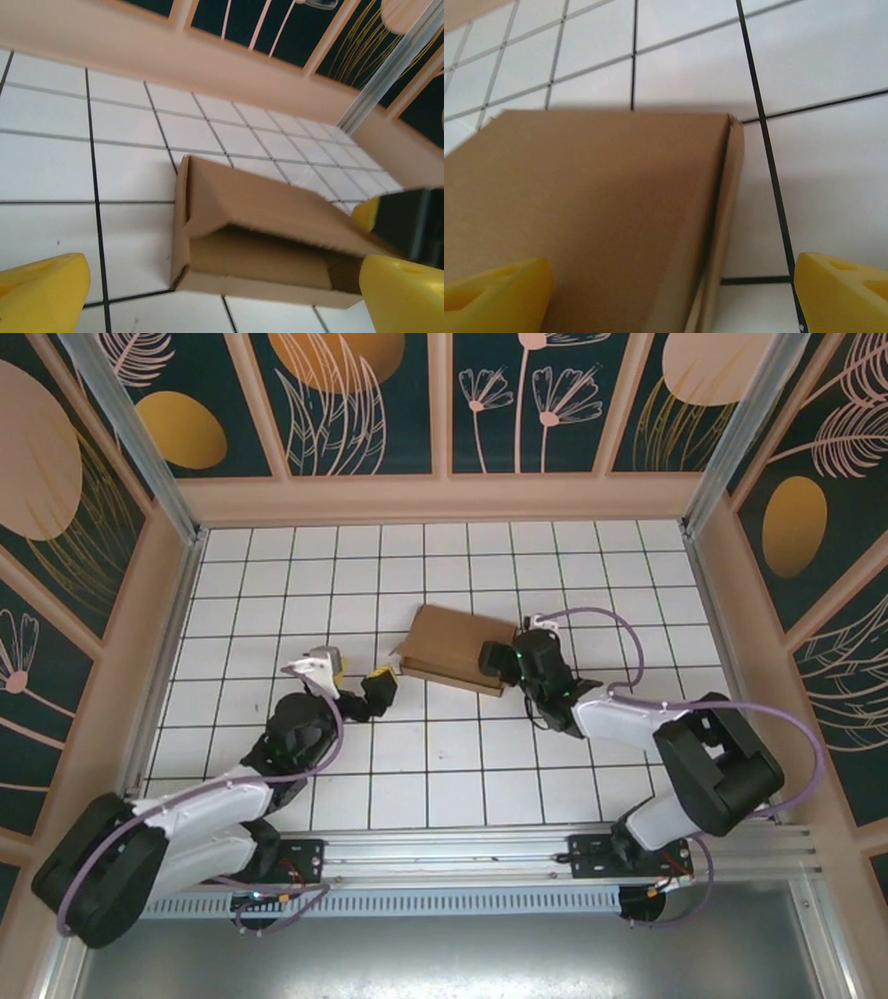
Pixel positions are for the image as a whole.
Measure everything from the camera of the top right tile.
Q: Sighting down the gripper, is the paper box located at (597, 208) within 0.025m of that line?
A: no
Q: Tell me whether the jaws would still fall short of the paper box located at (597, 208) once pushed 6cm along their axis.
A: no
